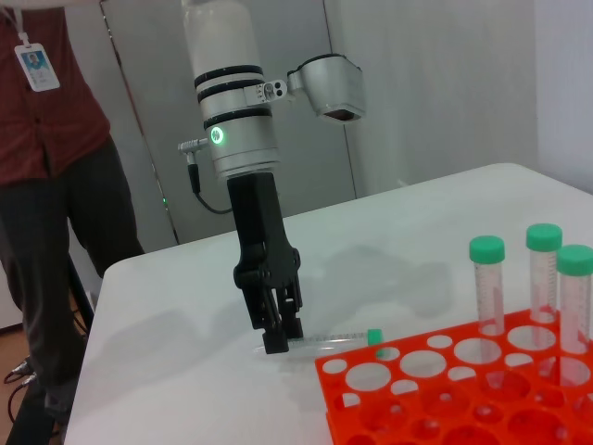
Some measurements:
Prompt: Please tell me whether the surface at 344,301 or the surface at 28,189 is farther from the camera.
Response: The surface at 28,189.

Prompt: Please tell me whether the surface at 274,17 or the surface at 88,135 is farther from the camera.
Response: The surface at 274,17.

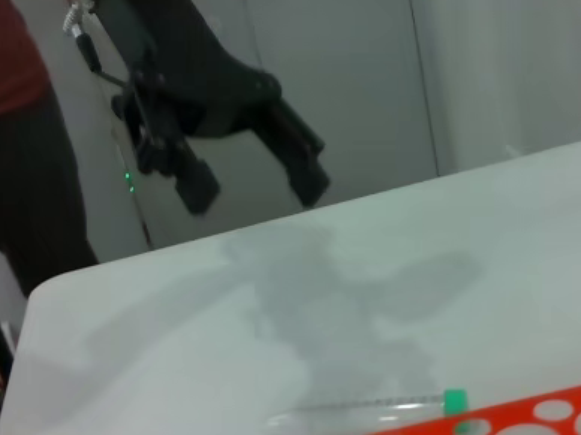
Prompt: Please tell me whether the surface at 469,38 or the surface at 440,163 is farther from the camera.
Response: The surface at 440,163.

Prompt: Please tell me whether the surface at 454,157 or the surface at 12,221 is farther from the camera.
Response: The surface at 454,157.

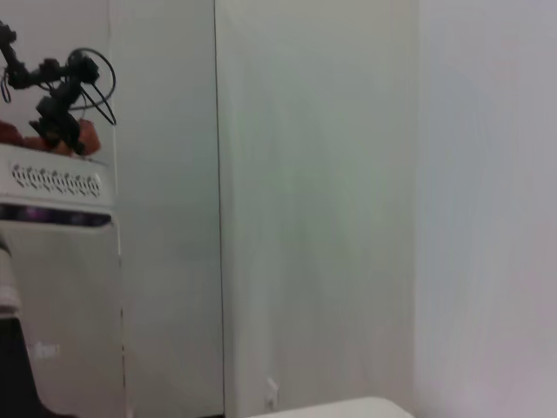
Prompt: Please tell me whether the surface at 500,298 or the surface at 322,191 is farther from the camera.
Response: The surface at 322,191.

Prompt: Please tell me whether the surface at 178,188 or the surface at 496,55 is farther from the camera.
Response: The surface at 178,188.

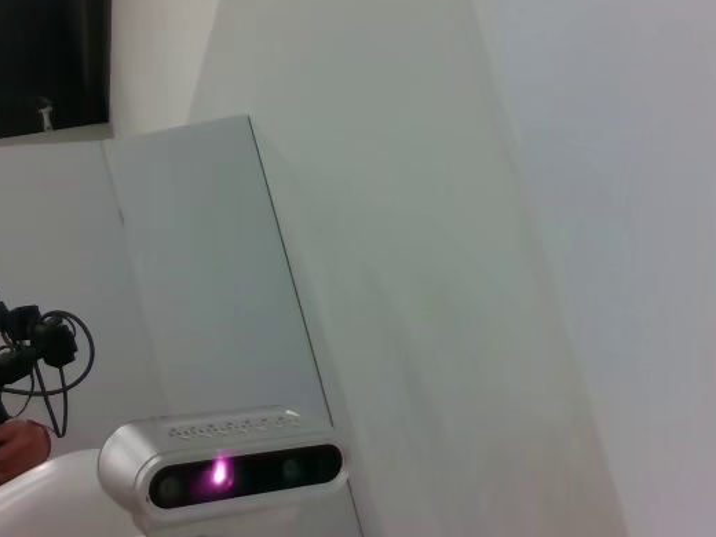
Prompt: Please tell me whether the surface at 44,226 or the surface at 461,460 is farther from the camera.
Response: The surface at 44,226.

Prompt: Please tell me whether the surface at 424,51 or the surface at 563,24 is farther from the camera.
Response: The surface at 424,51.

